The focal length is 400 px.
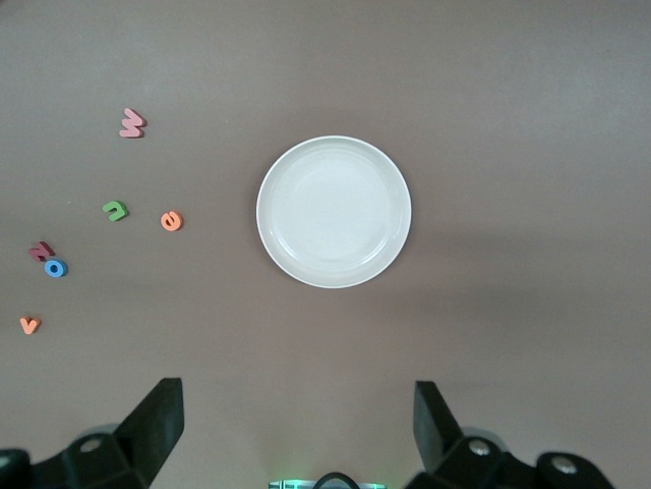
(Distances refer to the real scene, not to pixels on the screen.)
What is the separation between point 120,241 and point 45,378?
0.261 m

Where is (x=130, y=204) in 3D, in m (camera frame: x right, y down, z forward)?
(-0.264, -0.056, 0.525)

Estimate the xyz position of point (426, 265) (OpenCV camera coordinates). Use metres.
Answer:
(0.137, 0.027, 0.548)

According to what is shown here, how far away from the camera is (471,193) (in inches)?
20.57

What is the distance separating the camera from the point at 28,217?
1.734 feet

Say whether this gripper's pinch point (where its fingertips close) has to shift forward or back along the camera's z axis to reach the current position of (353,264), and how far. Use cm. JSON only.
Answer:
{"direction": "forward", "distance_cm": 37.7}

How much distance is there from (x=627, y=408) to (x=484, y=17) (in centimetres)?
61.2

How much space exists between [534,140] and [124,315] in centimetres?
61.3

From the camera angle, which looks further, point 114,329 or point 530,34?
point 114,329

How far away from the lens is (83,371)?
1.942 ft

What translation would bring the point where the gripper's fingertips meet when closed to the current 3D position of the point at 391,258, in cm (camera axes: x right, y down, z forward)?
(9.5, -4.4, 36.1)

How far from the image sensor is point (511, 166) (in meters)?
0.514

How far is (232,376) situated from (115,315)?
192 millimetres

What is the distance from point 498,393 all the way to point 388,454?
202 mm

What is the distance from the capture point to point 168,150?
506 millimetres

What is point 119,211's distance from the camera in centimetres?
52.1

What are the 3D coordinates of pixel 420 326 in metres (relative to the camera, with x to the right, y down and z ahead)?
(0.134, 0.117, 0.572)

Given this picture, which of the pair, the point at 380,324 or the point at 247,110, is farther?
the point at 380,324

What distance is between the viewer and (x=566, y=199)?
525mm

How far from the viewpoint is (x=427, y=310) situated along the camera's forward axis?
0.565m

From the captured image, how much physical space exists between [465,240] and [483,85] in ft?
0.657

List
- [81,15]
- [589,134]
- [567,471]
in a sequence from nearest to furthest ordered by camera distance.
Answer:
[567,471]
[81,15]
[589,134]

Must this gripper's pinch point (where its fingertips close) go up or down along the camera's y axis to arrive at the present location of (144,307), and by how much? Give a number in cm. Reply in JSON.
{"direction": "down", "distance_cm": 2.8}

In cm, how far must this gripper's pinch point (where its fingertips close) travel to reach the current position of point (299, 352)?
43.3

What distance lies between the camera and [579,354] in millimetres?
585

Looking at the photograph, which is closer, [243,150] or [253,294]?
[243,150]

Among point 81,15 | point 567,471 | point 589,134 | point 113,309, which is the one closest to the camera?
point 567,471
